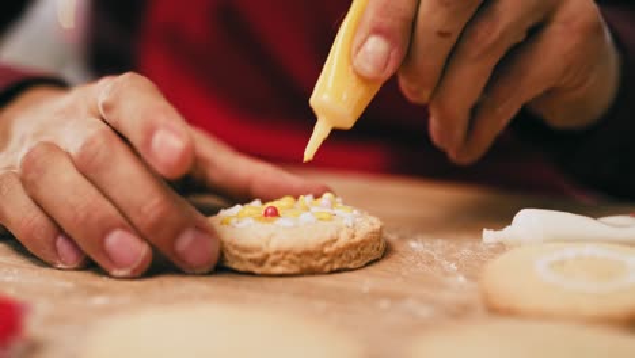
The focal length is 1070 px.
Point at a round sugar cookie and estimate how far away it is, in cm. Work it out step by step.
Location: (297, 236)
Opposite edges: (219, 236), (381, 236)
Apparent size = 381 - 219 = 162 px
Physical size ≈ 6.2 cm
Distance from the camera = focal length · physical size / apparent size = 1070 · 6.2 / 162 = 41.0 cm
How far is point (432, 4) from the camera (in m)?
0.411
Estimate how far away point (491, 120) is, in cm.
47.9
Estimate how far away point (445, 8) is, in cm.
41.3
